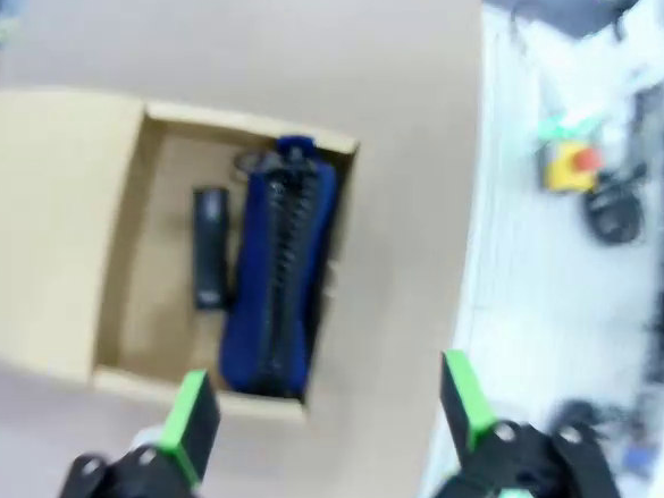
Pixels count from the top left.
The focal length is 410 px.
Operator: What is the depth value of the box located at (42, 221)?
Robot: In camera coordinates, the box located at (42, 221) has a depth of 0.274 m.
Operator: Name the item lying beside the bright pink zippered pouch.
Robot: The pouch is blue, not pink; a small black object lies beside it.
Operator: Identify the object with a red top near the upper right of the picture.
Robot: It is a yellow box with a red button on top, which looks like an emergency stop.
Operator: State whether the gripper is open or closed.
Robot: Open.
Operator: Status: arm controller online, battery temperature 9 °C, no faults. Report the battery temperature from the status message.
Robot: The battery temperature is 9 °C.
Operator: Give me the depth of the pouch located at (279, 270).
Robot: The distance from the camera to the pouch located at (279, 270) is 0.294 m.
